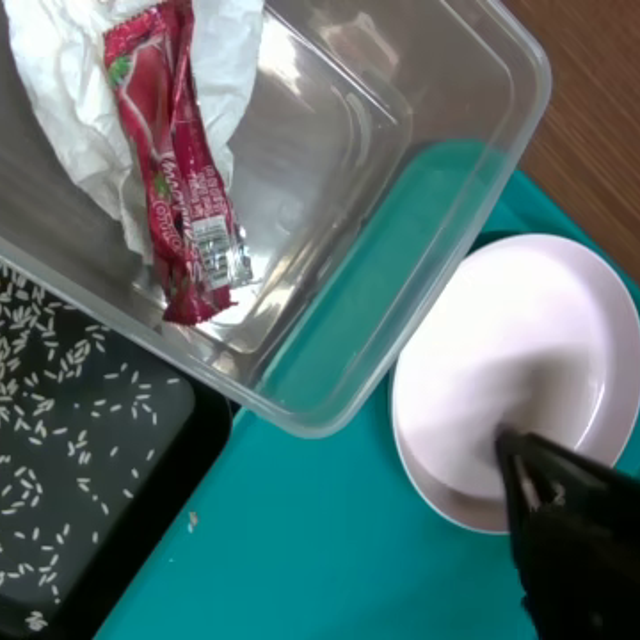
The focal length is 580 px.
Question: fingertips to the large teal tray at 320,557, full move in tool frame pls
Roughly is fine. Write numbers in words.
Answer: Right: four centimetres, down: twenty-one centimetres and forward: eighteen centimetres

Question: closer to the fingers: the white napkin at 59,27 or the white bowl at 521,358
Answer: The white napkin

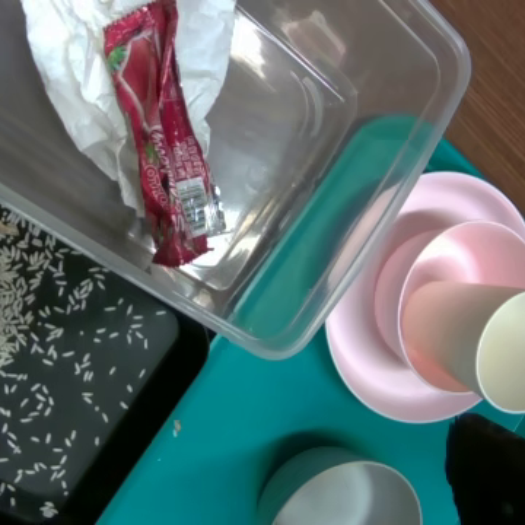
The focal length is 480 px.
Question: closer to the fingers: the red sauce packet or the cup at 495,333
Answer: The red sauce packet

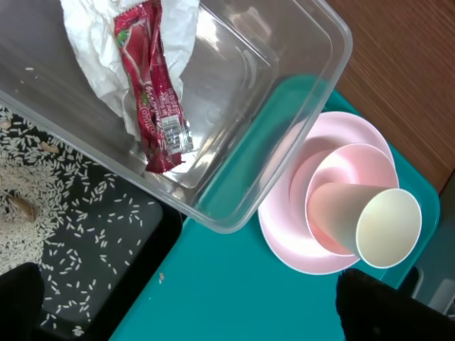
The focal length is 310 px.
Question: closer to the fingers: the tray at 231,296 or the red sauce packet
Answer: The red sauce packet

